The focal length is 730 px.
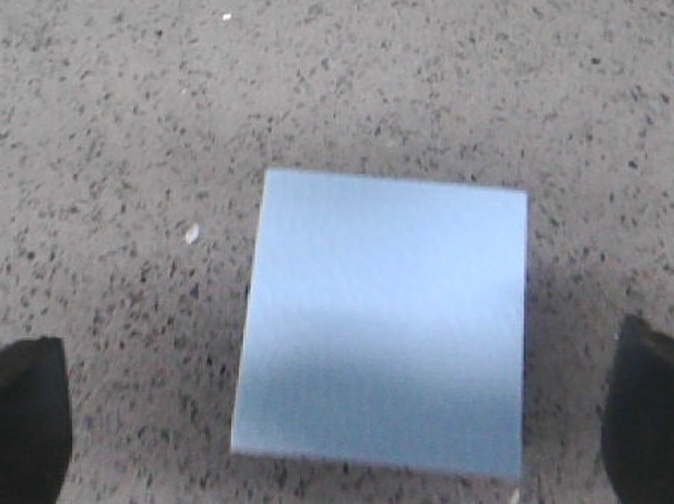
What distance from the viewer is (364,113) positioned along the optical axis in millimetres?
235

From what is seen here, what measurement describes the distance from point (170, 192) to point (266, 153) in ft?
0.106

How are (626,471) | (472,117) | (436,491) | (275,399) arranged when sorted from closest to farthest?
(626,471) → (275,399) → (436,491) → (472,117)

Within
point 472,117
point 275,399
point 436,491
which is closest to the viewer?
point 275,399

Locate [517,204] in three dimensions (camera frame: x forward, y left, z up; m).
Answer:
(0.165, -0.040, 0.011)

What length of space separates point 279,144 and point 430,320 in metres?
0.097

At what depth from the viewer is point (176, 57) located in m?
0.240

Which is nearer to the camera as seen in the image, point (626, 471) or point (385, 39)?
point (626, 471)

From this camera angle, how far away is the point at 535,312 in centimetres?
22.1

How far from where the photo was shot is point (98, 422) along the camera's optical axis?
0.706 ft

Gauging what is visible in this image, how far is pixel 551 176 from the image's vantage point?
230mm

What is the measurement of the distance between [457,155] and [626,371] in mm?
144

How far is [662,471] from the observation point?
8.8 cm

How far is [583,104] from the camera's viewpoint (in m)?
0.236

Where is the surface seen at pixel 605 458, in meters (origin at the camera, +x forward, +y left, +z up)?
(0.099, -0.035, -0.027)

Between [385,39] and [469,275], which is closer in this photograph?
[469,275]

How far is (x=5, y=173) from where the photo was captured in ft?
0.761

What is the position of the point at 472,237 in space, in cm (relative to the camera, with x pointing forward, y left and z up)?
(16.3, -3.0, 0.3)

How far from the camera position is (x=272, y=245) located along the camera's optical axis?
6.41 inches

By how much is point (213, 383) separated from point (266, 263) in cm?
6.9

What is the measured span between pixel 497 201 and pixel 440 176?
6.7 cm

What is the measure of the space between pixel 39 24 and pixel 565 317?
0.193 m

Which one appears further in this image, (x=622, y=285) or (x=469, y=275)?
(x=622, y=285)
